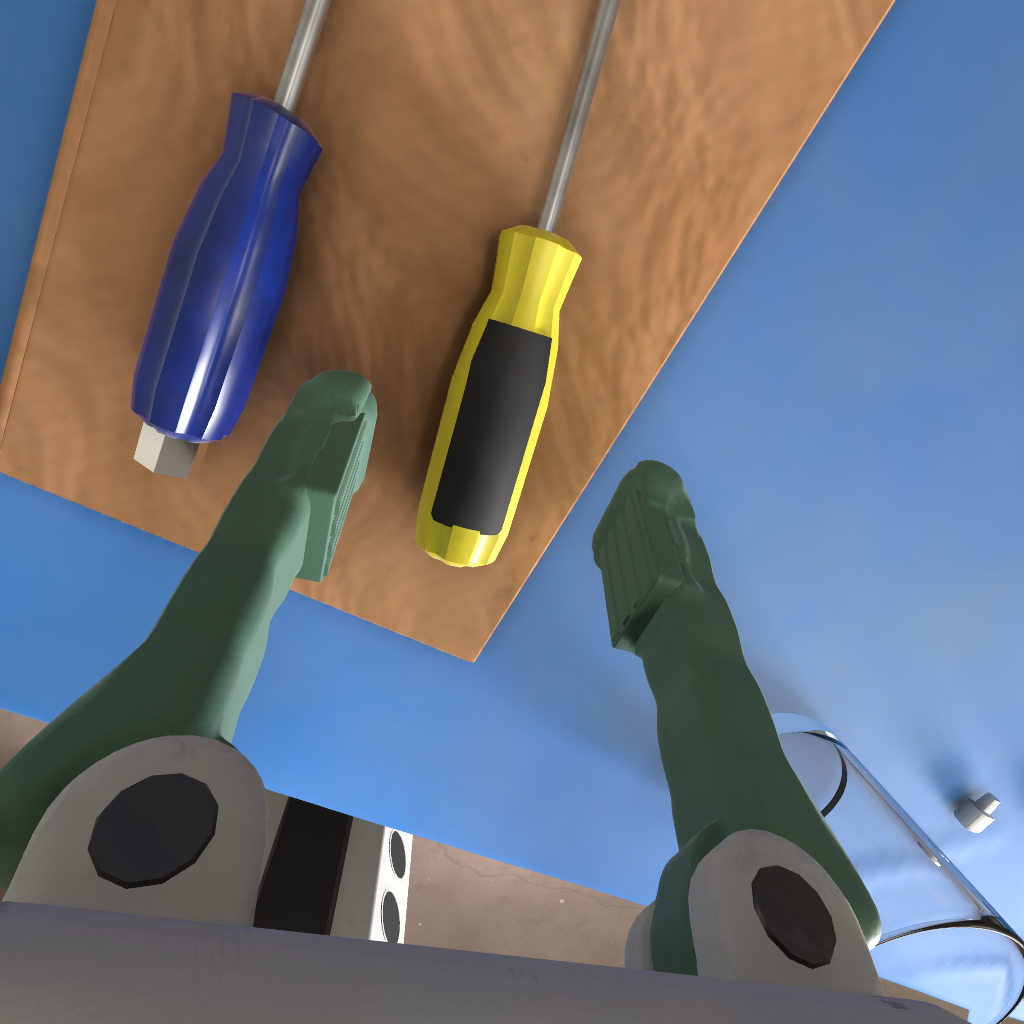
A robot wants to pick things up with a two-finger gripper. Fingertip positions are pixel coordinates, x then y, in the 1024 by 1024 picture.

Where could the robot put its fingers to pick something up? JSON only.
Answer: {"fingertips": [[925, 830], [1017, 772]]}

